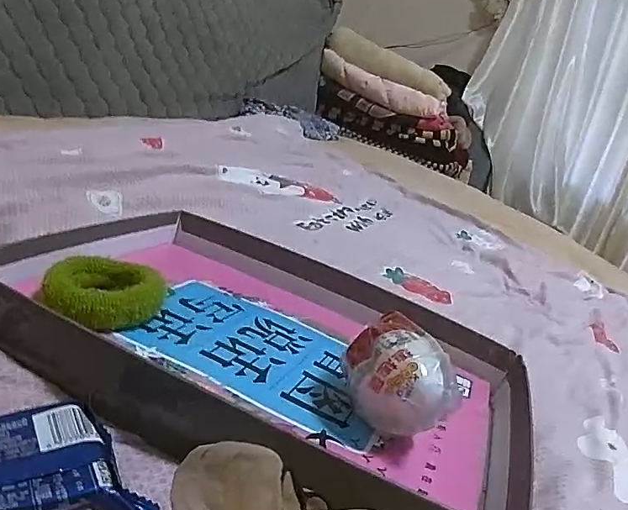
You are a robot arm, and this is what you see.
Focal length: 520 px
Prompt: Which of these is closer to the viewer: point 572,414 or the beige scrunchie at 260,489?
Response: beige scrunchie at 260,489

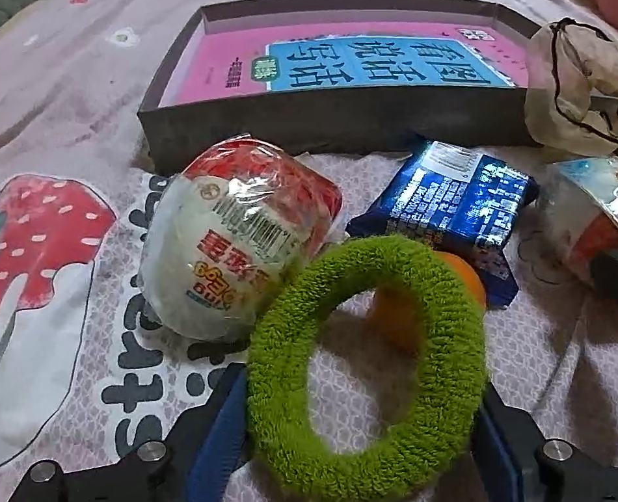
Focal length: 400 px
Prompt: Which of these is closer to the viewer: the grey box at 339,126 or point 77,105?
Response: grey box at 339,126

